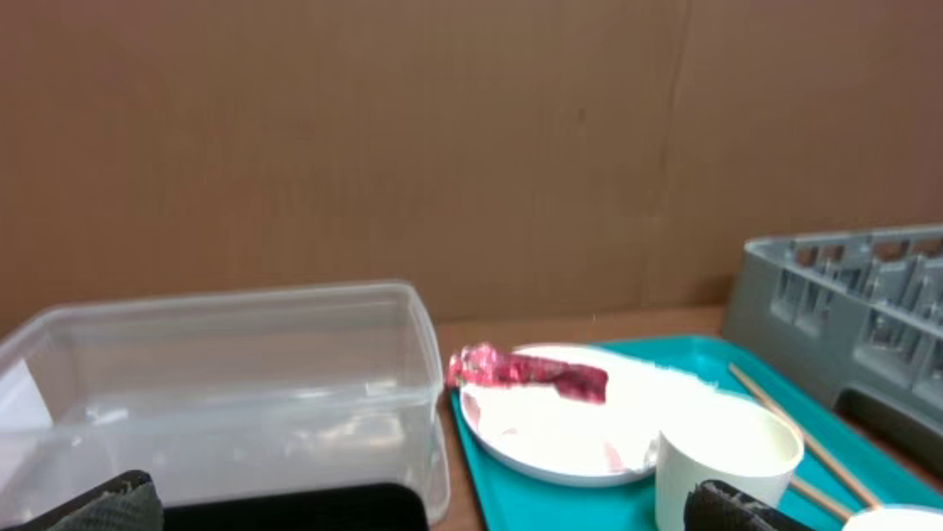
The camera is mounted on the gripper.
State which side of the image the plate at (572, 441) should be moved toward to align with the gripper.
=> Left.
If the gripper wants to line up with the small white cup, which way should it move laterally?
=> Right.
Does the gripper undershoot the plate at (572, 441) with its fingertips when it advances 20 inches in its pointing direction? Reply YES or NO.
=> NO.
